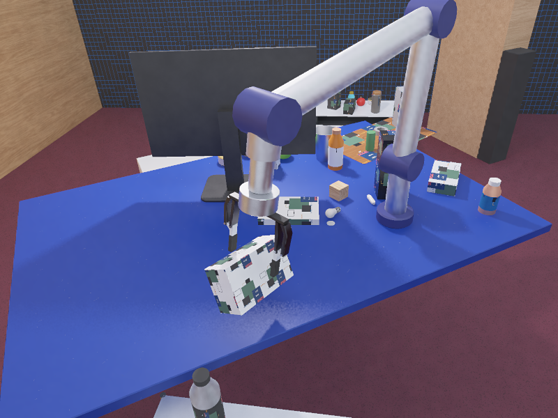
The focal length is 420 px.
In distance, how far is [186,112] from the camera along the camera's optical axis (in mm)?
1258

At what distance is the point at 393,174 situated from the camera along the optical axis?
1.121 m

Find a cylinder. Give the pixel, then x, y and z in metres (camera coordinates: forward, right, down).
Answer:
(370,141), at (1.570, 0.344, -0.255)

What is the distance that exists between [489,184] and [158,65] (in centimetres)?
99.6

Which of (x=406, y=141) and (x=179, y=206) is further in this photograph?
(x=179, y=206)

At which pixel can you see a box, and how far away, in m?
(444, 177), 1.332 m

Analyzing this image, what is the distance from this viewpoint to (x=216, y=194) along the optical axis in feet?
4.454

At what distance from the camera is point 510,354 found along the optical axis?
1.834m

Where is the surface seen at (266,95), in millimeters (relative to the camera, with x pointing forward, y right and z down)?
(661, -19, -179)

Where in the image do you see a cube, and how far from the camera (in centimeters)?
(338,191), 129.3 centimeters

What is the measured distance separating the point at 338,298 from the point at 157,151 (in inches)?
29.49

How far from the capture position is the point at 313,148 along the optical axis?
4.289 ft

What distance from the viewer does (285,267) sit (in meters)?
0.893

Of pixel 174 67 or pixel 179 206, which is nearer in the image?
pixel 174 67

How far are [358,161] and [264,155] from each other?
0.897 meters

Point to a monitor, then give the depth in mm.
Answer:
[206,99], 1234 mm

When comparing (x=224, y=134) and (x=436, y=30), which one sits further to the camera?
(x=224, y=134)

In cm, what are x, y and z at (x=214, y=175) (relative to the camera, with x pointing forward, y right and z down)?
(146.9, -22.6, -11.9)

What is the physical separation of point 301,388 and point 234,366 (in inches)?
12.38

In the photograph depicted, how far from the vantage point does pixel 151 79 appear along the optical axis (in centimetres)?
120.7

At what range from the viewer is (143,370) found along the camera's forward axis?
827mm
